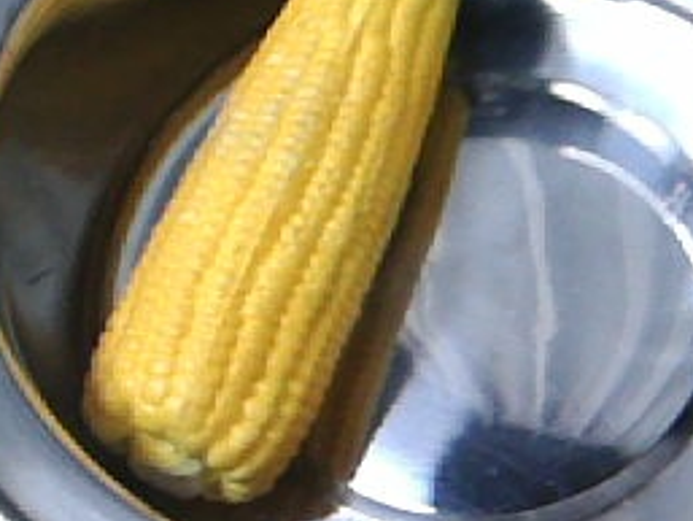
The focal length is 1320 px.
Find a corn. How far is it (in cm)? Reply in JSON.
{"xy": [214, 365], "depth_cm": 27.3}
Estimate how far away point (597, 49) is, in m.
0.352
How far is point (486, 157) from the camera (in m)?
0.358
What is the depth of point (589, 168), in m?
0.354
